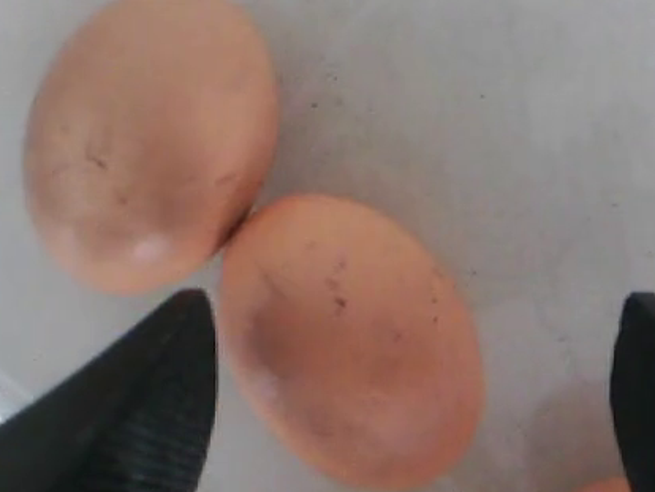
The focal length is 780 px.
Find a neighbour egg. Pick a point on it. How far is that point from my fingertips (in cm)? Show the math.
Where the fingertips would meet: pixel (419, 346), depth ≈ 12.0 cm
Neighbour egg: pixel (149, 132), depth ≈ 13.0 cm
Ahead = object depth − fingertip depth = 13.0 − 12.0 = 1.0 cm
Right of the fingertips ≈ -4.5 cm
Down from the fingertips ≈ -3.3 cm
Distance = √(ahead² + right² + down²) = √(1.0² + (-4.5)² + (-3.3)²) = 5.7 cm
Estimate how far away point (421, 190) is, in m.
0.170
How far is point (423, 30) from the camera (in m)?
0.168
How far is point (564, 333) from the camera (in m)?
0.171
